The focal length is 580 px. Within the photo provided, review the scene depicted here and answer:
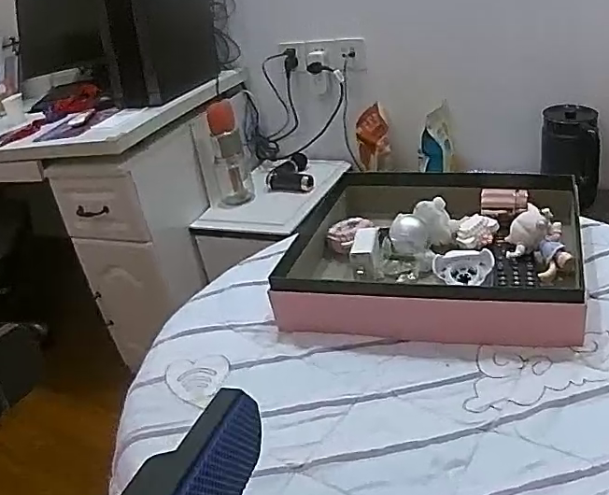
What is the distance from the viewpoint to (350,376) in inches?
18.78

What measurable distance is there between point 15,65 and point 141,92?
1031mm

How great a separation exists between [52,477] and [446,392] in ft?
4.433

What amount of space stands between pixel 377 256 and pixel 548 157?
846 millimetres

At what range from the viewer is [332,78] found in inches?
59.17

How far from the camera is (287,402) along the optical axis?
18.19 inches

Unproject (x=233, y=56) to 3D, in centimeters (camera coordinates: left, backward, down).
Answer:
(22.7, -161.7, -54.7)

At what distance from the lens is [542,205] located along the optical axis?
622mm

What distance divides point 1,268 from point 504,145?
1.580m

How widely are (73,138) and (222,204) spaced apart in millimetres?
432

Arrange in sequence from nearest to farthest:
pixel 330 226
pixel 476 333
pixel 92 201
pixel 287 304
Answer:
pixel 476 333 < pixel 287 304 < pixel 330 226 < pixel 92 201

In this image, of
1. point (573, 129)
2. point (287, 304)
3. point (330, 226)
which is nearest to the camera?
point (287, 304)

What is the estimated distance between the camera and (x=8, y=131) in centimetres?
158.2

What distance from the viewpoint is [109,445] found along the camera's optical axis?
4.783 feet

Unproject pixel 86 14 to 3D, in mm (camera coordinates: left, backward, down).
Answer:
(703, -1579, -687)

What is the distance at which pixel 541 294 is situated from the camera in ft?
1.428

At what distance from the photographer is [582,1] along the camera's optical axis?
112.8 centimetres

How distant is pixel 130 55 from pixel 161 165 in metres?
0.293

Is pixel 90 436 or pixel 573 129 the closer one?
pixel 573 129

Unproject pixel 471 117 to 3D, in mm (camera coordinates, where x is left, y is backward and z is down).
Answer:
(-414, -1392, -333)

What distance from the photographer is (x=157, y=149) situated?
133.0 cm

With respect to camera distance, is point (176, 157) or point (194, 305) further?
point (176, 157)

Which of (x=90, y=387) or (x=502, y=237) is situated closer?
(x=502, y=237)
